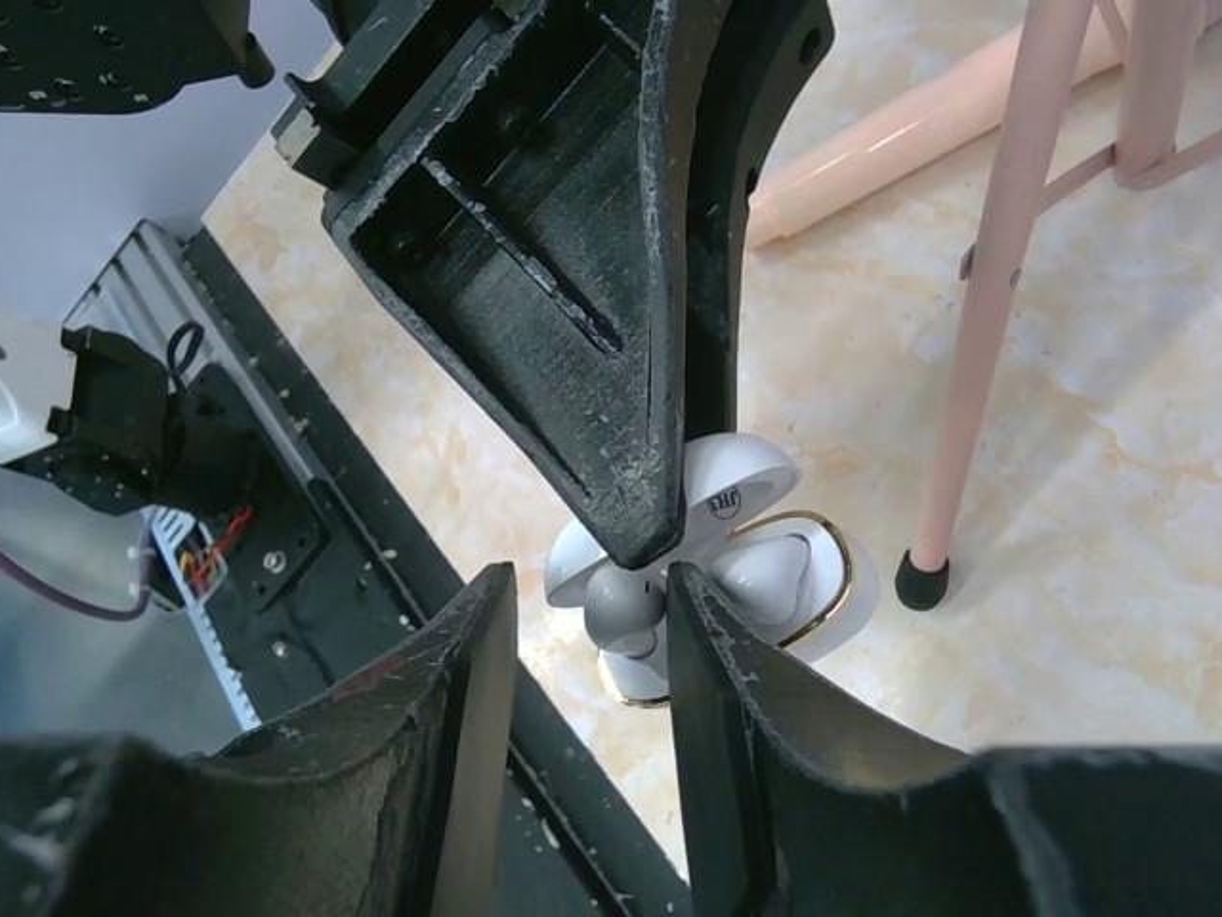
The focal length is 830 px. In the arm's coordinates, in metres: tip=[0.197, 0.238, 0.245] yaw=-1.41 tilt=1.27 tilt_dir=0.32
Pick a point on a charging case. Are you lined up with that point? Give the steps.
Charging case: at (827, 608)
Going straight down, the gripper lands at: (591, 578)
Error right in the picture ≈ 0.038 m
Error up in the picture ≈ -0.006 m
Picture right, in the arm's axes = (cos(yaw), sin(yaw)) = (cos(-1.41), sin(-1.41)) = (0.160, -0.987)
Picture up, in the arm's axes = (-sin(yaw), cos(yaw)) = (0.987, 0.160)
Move = error right * picture right + error up * picture up = 0.038 * (0.160, -0.987) + (-0.006) * (0.987, 0.160) = (0.000, -0.038) m
Target = tip + move = (0.197, 0.238) + (0.000, -0.038) = (0.197, 0.200) m
Length of the move = sqrt(0.000^2 + (-0.038)^2) = 0.038 m
Lined up (within 0.02 m)? 0.038 >= 0.02, so no
